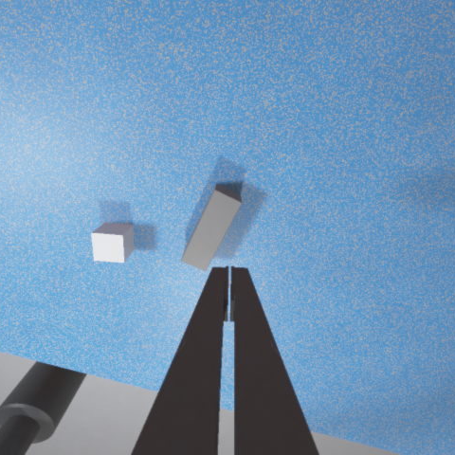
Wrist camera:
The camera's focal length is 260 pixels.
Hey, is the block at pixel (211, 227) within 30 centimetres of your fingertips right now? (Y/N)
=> Y
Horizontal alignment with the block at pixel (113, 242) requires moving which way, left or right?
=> Looks like left.
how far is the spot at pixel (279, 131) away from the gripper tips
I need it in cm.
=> 19.2 centimetres in a straight line.
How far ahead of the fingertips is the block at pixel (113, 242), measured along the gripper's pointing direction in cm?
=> 13.5 centimetres in the pointing direction.
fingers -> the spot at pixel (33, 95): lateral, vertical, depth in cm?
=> 19.5 centimetres left, 9.8 centimetres up and 17.0 centimetres forward in the hand's frame.
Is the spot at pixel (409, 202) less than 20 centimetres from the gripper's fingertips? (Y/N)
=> N
